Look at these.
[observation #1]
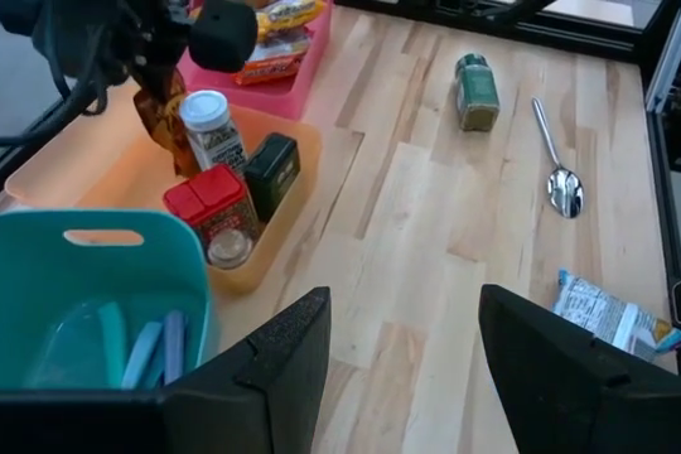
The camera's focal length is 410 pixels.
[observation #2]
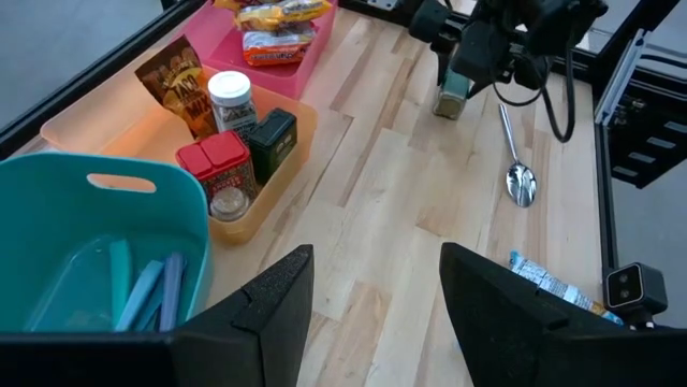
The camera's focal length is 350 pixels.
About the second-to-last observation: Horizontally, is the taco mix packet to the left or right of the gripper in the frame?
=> right
